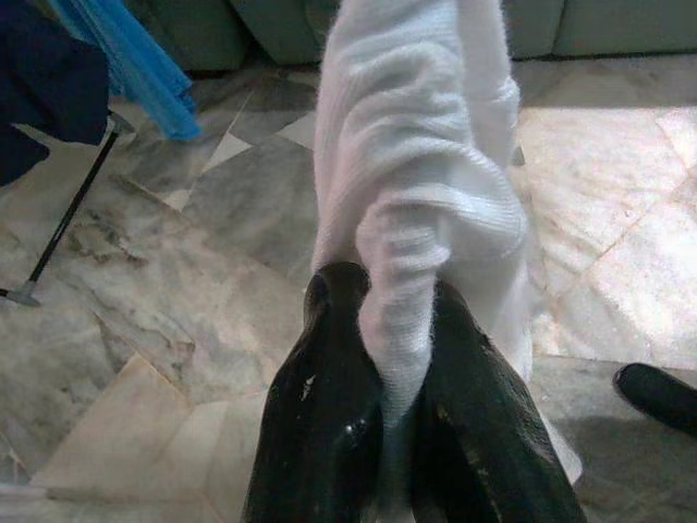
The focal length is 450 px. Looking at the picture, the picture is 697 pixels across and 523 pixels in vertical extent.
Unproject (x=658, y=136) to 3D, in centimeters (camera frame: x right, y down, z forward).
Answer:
(60.9, -24.6, 87.3)

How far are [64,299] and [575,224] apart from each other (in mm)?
1115

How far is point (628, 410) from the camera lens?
2.154 ft

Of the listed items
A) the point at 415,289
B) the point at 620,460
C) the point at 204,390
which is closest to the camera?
the point at 415,289

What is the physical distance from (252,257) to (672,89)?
94.2 cm

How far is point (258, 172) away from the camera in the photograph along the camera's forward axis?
1037 mm

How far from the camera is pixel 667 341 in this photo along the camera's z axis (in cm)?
70.3

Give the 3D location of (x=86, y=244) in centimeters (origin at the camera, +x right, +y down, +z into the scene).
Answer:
(-65.0, -3.9, 107.9)

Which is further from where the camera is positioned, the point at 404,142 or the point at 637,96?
the point at 637,96

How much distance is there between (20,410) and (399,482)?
1144mm

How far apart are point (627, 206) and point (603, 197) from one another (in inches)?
1.72

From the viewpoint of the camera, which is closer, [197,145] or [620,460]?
[620,460]

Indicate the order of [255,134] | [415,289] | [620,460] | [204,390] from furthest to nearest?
[255,134], [204,390], [620,460], [415,289]

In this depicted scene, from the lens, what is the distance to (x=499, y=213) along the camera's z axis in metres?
0.078

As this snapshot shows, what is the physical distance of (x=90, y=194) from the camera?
3.790 feet

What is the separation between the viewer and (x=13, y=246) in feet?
3.767

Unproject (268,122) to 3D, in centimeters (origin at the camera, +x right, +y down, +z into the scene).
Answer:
(-20.7, -34.4, 109.9)

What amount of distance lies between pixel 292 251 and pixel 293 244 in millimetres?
15

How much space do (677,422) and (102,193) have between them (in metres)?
1.292

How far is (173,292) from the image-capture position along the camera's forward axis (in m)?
0.952

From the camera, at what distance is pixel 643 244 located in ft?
2.581

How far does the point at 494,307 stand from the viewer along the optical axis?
0.097 metres

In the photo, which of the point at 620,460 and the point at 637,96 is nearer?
the point at 620,460
